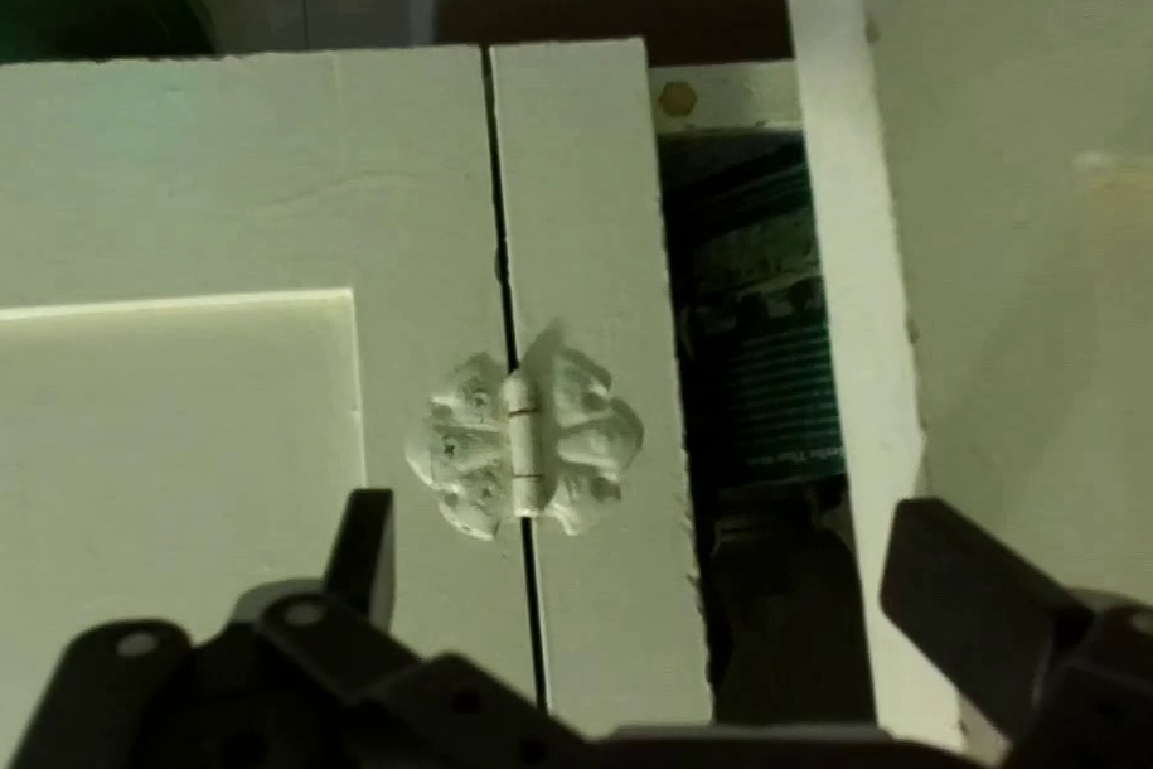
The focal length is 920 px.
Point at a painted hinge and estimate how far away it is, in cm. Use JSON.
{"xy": [528, 438], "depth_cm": 25.0}
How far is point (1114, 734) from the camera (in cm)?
8.7
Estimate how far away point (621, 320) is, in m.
0.259
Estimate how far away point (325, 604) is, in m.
0.116
